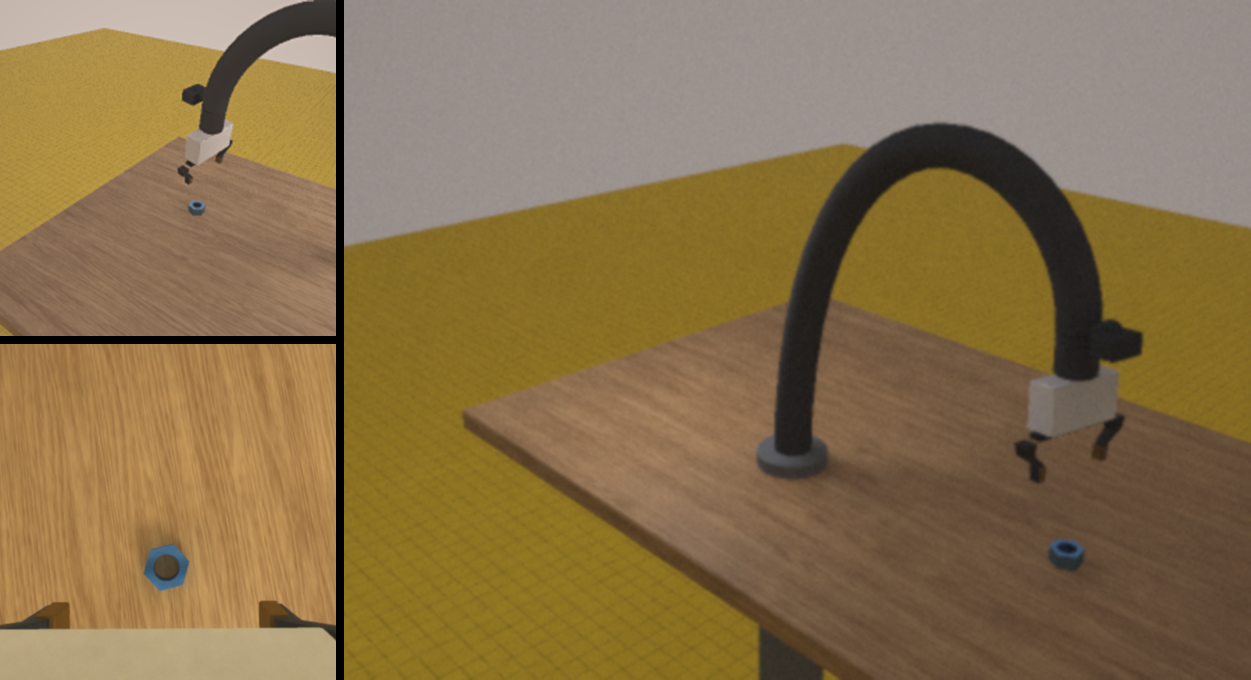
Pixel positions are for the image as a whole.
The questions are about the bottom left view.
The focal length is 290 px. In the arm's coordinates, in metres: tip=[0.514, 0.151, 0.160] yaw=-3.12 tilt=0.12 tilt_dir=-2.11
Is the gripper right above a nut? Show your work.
Nut: pixel (171, 580)
Going straight down, the gripper lands at: (164, 581)
Offset right in the picture ≈ 0.006 m
Offset up in the picture ≈ 0.001 m
Picture right, in the arm's axes = (cos(yaw), sin(yaw)) = (cos(-3.12), sin(-3.12)) = (-1.000, -0.022)
Picture up, in the arm's axes = (-sin(yaw), cos(yaw)) = (0.022, -1.000)
Move = offset right × picture right + offset up × picture up = 0.006 × (-1.000, -0.022) + 0.001 × (0.022, -1.000) = (-0.006, -0.001) m
Goal = tip + move = (0.514, 0.151) + (-0.006, -0.001) = (0.508, 0.150) m
Distance to move = √((-0.006)² + (-0.001)²) = 0.006 m
Lined up (within 0.02 m)? 0.006 < 0.02, so yes
